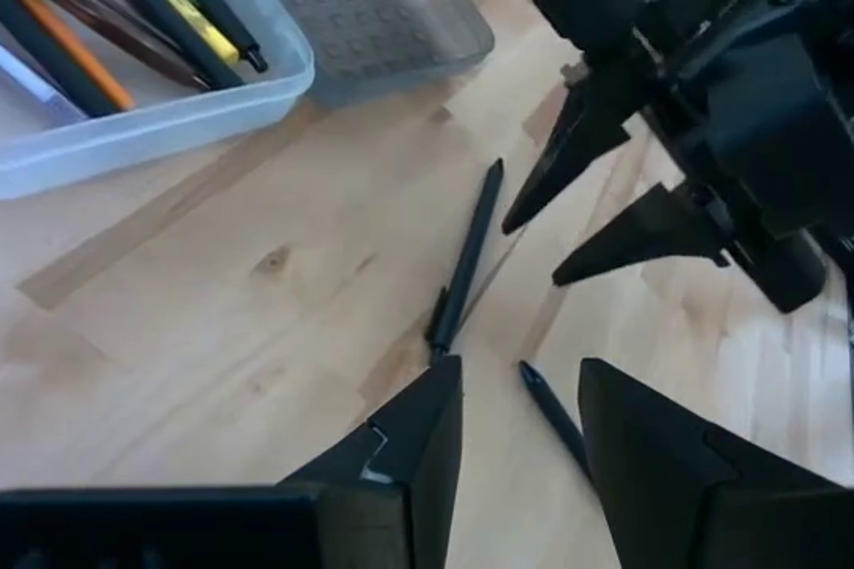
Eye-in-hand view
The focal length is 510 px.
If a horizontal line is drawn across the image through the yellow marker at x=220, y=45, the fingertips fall below it.
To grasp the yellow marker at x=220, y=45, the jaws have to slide left.
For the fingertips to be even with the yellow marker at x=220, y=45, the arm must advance 0.138 m.
